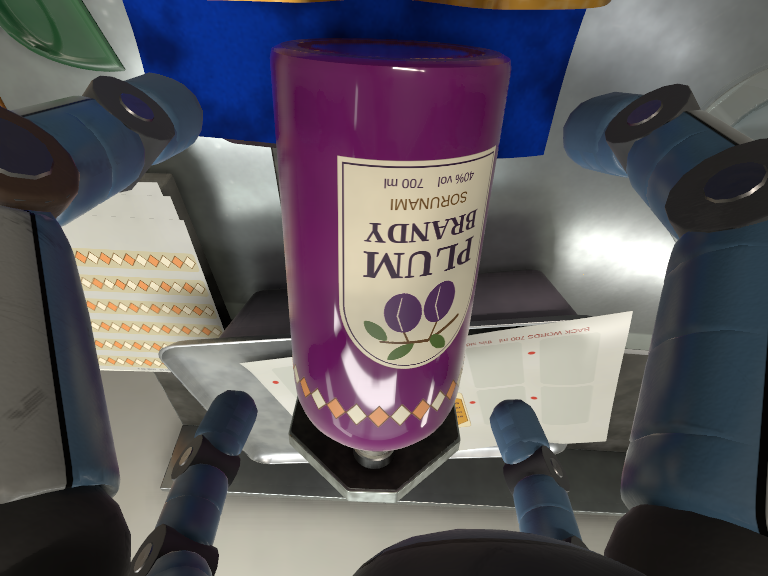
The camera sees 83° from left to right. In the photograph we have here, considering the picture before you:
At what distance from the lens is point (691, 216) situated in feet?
0.246

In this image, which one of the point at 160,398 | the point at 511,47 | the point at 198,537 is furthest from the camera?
the point at 160,398

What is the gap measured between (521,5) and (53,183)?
0.558ft

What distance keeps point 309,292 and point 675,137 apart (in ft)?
0.399

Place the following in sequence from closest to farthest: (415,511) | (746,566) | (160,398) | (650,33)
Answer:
(746,566) < (650,33) < (415,511) < (160,398)

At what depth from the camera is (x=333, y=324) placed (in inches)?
6.57

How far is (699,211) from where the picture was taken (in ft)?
0.244

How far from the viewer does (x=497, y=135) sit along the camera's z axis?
14.7cm

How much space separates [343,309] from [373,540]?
53.9cm

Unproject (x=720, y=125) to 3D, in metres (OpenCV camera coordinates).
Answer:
(0.068, -0.033, 0.088)

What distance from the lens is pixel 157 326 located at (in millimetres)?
406

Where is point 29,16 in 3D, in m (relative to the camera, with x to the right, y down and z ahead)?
(-0.202, -0.154, 0.248)

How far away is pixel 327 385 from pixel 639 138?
0.466ft

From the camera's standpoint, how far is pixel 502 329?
0.328 m

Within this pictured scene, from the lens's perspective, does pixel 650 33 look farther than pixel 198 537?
Yes

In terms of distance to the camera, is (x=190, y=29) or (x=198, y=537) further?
(x=190, y=29)

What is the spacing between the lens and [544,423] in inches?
16.67

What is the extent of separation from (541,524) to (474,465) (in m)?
0.513

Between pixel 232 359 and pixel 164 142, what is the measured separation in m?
0.287

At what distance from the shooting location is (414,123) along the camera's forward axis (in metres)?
0.124

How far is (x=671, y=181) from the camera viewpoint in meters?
0.086

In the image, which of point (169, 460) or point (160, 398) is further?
point (160, 398)

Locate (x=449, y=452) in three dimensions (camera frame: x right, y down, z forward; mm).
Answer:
(42, 105, 277)
